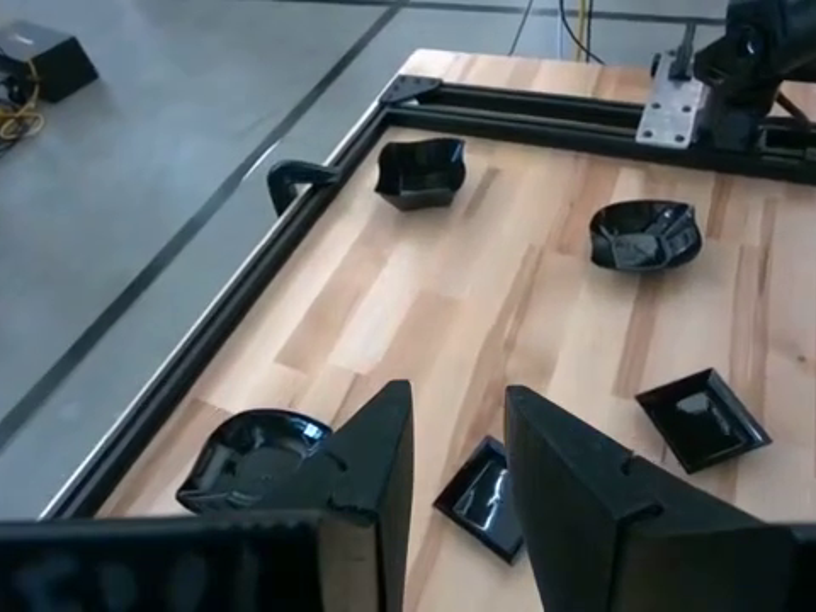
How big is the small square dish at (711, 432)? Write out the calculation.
Actual size ≈ 6.0 cm
Edges: (677, 381), (731, 458)
Size in the image = √((731 - 677)² + (458 - 381)²) = 94 px
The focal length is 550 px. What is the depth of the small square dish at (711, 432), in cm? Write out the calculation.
Depth = focal length × actual size / size in the image = 550 × 6.0 / 94 = 35.1 cm
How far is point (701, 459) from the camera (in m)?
0.35
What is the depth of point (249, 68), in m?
2.67
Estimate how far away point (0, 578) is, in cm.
3.6
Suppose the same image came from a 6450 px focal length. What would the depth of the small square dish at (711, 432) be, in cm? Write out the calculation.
Depth = focal length × actual size / size in the image = 6450 × 6.0 / 94 = 411.7 cm
